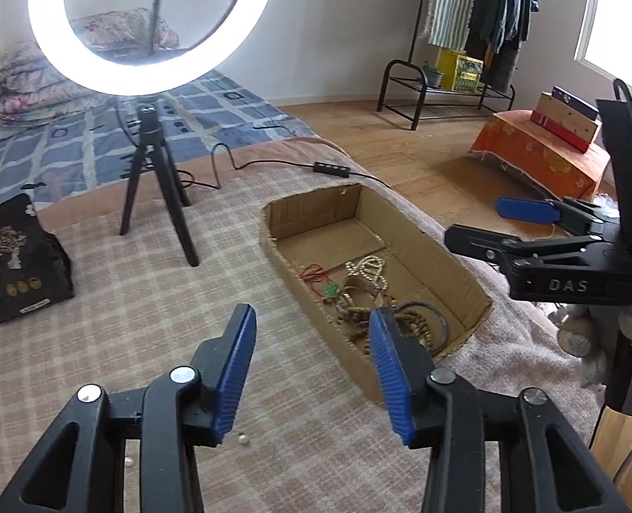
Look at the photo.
Along the viewing direction, how far away is the checked blanket at [46, 345]? Reply in plain English.

Close to 10.3 inches.

how far away is the surface at [79, 159] from the camera in this shot
Reply in plain English.

22.2 inches.

What's nearer the camera in this picture, the surface at [474, 19] or the surface at [177, 306]? Reply in plain English.

It's the surface at [177, 306].

How much distance separates the camera from the surface at [440, 160]? Reply in plain English.

58.8 inches, roughly.

For the log: distance between the checked blanket at [46, 345] and the surface at [79, 159]? Reply in plain English.

~19.6 inches

Could you check if the surface at [192, 214] is closer to the camera than 8.9 inches?

nope

The surface at [549, 139] is how far from the surface at [192, 214]? Reply in plain English.

I get 66.8 inches.

